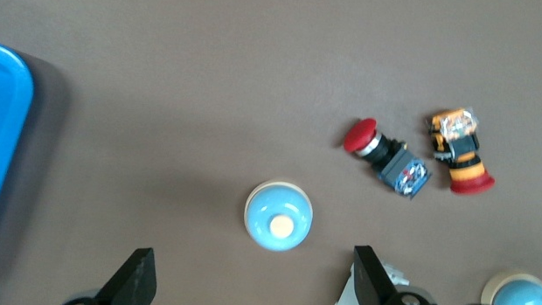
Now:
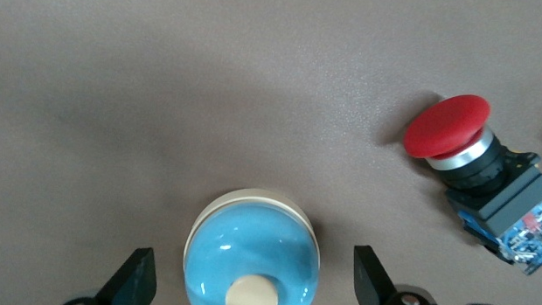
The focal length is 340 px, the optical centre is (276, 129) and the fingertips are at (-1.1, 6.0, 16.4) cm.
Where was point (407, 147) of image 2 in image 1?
[345, 147]
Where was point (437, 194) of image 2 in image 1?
[368, 168]
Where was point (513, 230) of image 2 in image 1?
[399, 178]
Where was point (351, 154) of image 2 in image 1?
[319, 155]
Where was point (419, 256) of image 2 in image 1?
[364, 201]
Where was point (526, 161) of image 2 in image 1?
[400, 145]
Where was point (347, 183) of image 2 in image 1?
[320, 169]
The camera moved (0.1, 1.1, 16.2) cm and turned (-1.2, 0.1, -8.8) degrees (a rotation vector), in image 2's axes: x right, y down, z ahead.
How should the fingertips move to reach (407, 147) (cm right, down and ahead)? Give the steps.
Same point in image 1: (345, 147)
Lens distortion: small
Without the rotation = (345, 147) rotated by (1.2, -0.1, 8.8) degrees = (341, 150)
Shift in x = 341 - 407 = -66 px
Pixels from centre = 341 - 276 = 65 px
Depth = (focal length · move right - pixels from centre · move ahead) / shift = (340 · 0.1 - 65 · 16.2) / (-66) = (34 - 1053) / (-66) = -1019 / (-66) = 15.4 cm
Right of the camera = (x - centre x) · depth / focal length = (407 - 276) · 15.4 / 340 = 5.9 cm
Down from the camera = (y - centre y) · depth / focal length = (147 - 129) · 15.4 / 340 = 0.8 cm
Offset = (right, down, depth) - fingertips = (5.9, 0.8, 15.4) - (-1.1, 6.0, 16.4) = (7.0, -5.2, -1.0) cm
If I closed now, would that point be between the fingertips? no
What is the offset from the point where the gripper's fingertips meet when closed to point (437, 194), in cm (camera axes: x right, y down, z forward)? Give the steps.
Same point in image 1: (368, 168)
Lens distortion: small
Without the rotation = (368, 168) rotated by (1.2, -0.1, 8.8) degrees = (361, 174)
Shift in x = 361 - 437 = -76 px
Pixels from centre = 361 - 276 = 85 px
Depth = (focal length · move right - pixels from centre · move ahead) / shift = (340 · 0.1 - 85 · 16.2) / (-76) = (34 - 1377) / (-76) = -1343 / (-76) = 17.7 cm
Right of the camera = (x - centre x) · depth / focal length = (437 - 276) · 17.7 / 340 = 8.4 cm
Down from the camera = (y - centre y) · depth / focal length = (194 - 129) · 17.7 / 340 = 3.4 cm
Offset = (right, down, depth) - fingertips = (8.4, 3.4, 17.7) - (-1.1, 6.0, 16.4) = (9.5, -2.6, 1.3) cm
If I closed now, would that point be between the fingertips? no
